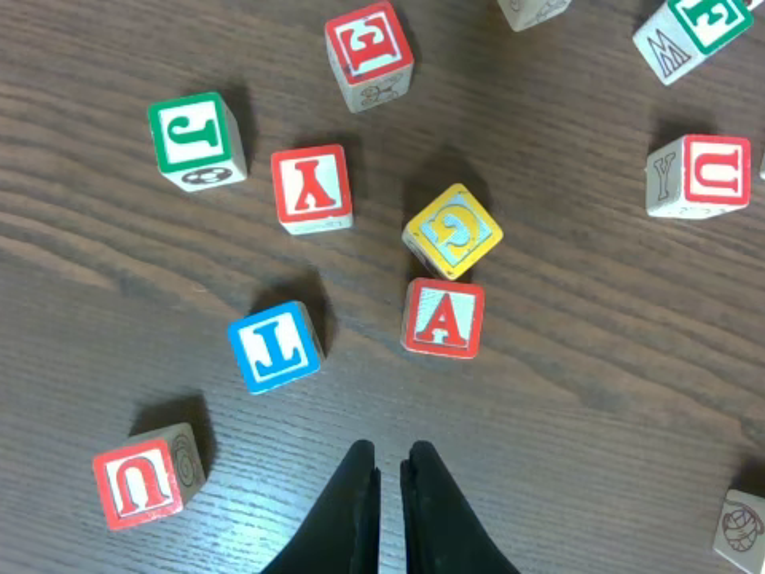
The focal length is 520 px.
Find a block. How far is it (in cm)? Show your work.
Position in the image: (195, 128)
Edges: (187, 98), (207, 186)
Apparent span = √((207 - 187)² + (186 - 98)²) = 90 px
Physical span ≈ 3.7 cm
Distance from the camera = focal length × physical span / apparent span = 520 × 3.7 / 90 = 21.4 cm
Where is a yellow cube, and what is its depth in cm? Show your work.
Position in the image: (450, 236)
Edges: (422, 260), (482, 207)
Apparent span = √((482 - 422)² + (260 - 207)²) = 80 px
Physical span ≈ 3.3 cm
Distance from the camera = focal length × physical span / apparent span = 520 × 3.3 / 80 = 21.4 cm
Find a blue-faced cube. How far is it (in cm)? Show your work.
Position in the image: (273, 337)
Edges: (238, 361), (314, 332)
Apparent span = √((314 - 238)² + (361 - 332)²) = 81 px
Physical span ≈ 3.2 cm
Distance from the camera = focal length × physical span / apparent span = 520 × 3.2 / 81 = 20.5 cm
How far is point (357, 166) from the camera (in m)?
0.244
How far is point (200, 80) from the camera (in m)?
0.243
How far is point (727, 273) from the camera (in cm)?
24.9
